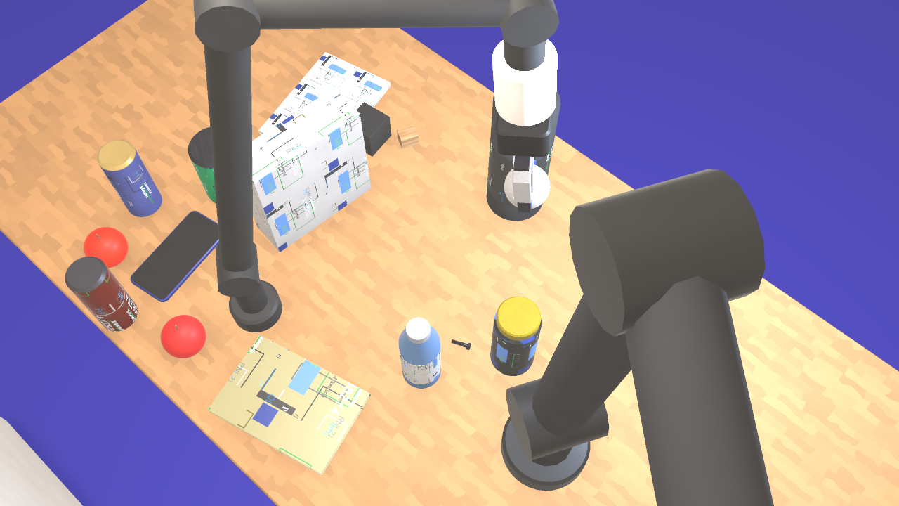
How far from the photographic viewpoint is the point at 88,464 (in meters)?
1.898

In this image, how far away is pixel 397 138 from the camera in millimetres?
1360

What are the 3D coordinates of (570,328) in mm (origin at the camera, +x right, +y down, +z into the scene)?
(101, 63, 706)

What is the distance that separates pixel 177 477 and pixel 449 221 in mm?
1009

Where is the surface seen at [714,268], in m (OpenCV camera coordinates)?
(0.161, 0.010, 0.515)

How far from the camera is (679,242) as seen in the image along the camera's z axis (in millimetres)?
509

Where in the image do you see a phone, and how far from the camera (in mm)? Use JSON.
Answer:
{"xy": [177, 256], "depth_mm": 1250}

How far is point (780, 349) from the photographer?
1188 millimetres

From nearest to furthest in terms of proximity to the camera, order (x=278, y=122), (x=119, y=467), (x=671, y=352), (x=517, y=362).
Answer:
(x=671, y=352) < (x=517, y=362) < (x=278, y=122) < (x=119, y=467)

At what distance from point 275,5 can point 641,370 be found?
16.70 inches

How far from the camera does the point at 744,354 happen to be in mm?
1185

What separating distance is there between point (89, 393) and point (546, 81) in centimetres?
155.1

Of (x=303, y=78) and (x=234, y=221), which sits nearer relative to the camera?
(x=234, y=221)

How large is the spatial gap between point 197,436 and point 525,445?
1171 mm

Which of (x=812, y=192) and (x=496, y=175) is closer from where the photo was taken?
(x=496, y=175)

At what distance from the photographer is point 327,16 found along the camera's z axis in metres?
0.722

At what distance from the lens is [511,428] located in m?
1.100

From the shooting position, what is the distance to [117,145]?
3.912 feet

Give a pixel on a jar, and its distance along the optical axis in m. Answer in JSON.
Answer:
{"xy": [515, 336], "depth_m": 1.050}
